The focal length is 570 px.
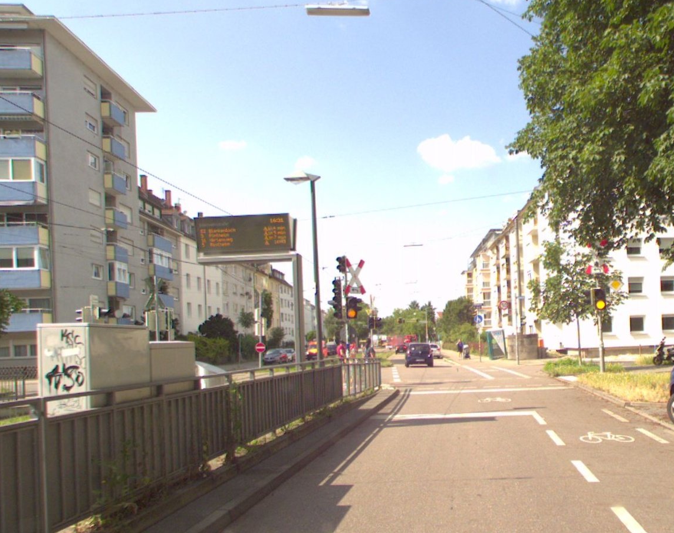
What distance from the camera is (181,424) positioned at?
5.54m

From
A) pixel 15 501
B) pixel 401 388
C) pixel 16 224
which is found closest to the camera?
pixel 15 501

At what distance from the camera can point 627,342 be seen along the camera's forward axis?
1471 inches

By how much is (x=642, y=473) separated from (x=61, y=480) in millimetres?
5276

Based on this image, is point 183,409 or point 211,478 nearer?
point 183,409

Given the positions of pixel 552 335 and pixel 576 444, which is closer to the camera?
pixel 576 444

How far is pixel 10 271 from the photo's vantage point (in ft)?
135

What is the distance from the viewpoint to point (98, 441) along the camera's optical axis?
14.7ft

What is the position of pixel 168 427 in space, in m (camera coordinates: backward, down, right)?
(-5.34, 1.41, -1.43)

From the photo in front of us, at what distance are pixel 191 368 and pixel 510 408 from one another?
25.5ft

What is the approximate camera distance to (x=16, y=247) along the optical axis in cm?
4133

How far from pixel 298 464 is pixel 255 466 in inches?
22.0

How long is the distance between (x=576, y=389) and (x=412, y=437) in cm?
816

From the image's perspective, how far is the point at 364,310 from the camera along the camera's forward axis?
120ft

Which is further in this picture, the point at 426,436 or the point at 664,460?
the point at 426,436

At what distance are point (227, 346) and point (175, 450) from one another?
57.2 meters

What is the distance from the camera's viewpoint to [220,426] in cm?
639

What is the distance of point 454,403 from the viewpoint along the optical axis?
13.1 metres

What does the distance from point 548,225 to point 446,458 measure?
11894mm

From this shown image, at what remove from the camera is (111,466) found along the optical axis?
14.8 feet

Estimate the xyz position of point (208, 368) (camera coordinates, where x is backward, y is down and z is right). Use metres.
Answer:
(-6.92, 1.17, -1.41)

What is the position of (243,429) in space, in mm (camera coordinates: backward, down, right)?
(-6959, 1902, -1057)

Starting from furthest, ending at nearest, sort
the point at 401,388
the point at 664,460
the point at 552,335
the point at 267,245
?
1. the point at 552,335
2. the point at 401,388
3. the point at 267,245
4. the point at 664,460
